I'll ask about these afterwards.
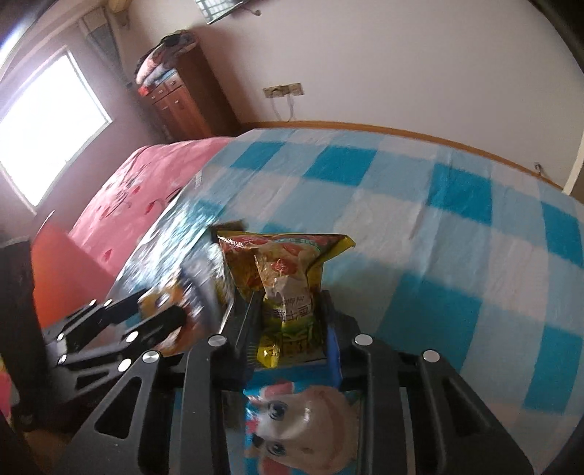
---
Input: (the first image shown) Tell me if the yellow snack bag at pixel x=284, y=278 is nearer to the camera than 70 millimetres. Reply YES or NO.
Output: NO
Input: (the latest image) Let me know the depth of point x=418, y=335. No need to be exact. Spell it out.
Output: one hundred two millimetres
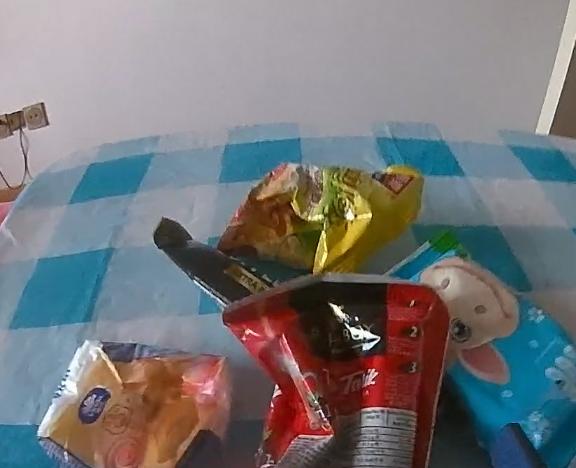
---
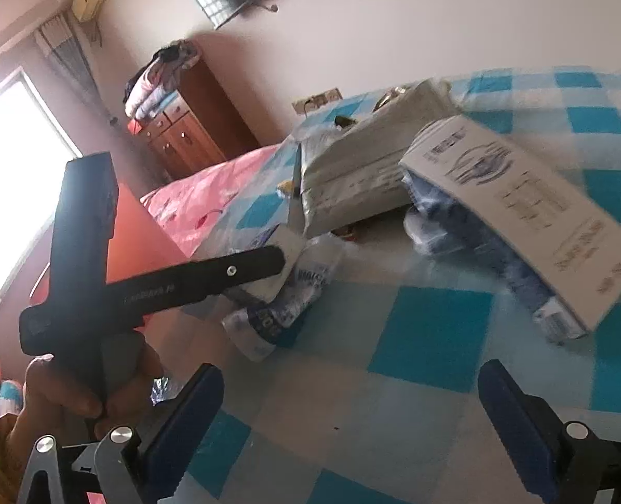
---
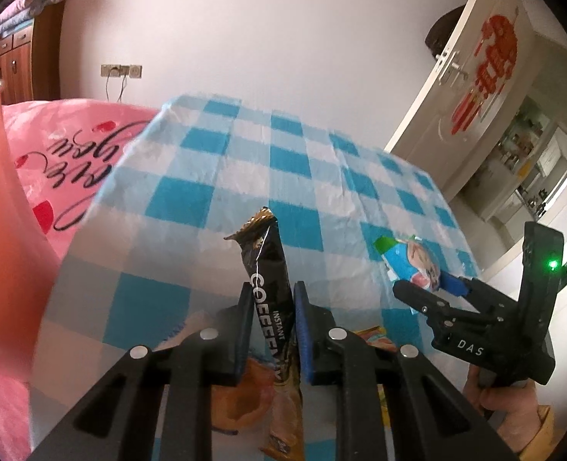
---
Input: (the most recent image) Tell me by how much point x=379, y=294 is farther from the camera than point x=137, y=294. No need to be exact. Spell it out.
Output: seventy-eight millimetres
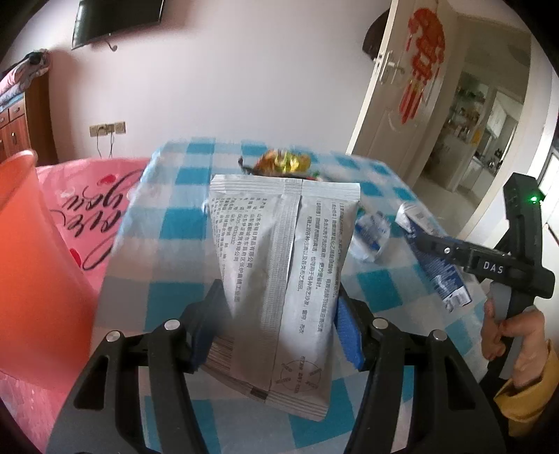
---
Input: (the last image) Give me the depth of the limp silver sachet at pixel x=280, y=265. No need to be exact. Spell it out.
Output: one hundred four millimetres
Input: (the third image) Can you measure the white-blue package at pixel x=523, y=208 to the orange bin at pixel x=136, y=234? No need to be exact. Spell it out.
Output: three hundred ninety-five millimetres
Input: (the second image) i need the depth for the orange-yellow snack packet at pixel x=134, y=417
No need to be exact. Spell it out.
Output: one hundred forty-two millimetres
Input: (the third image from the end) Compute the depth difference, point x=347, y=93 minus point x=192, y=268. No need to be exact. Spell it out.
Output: one thousand three hundred ninety-seven millimetres
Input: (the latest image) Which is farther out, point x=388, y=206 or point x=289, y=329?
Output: point x=388, y=206
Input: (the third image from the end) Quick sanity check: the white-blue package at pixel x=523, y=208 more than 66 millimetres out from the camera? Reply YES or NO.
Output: YES
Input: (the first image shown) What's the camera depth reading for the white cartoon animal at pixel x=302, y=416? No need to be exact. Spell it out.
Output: seventy millimetres
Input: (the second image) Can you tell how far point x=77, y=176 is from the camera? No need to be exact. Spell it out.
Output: three hundred nine millimetres
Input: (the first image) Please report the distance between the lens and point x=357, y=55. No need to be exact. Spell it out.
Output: eight hundred twenty-four millimetres
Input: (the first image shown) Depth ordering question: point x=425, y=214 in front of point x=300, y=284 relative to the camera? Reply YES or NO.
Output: NO
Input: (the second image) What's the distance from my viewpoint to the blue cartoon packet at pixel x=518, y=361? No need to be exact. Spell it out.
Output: one hundred thirty-two millimetres
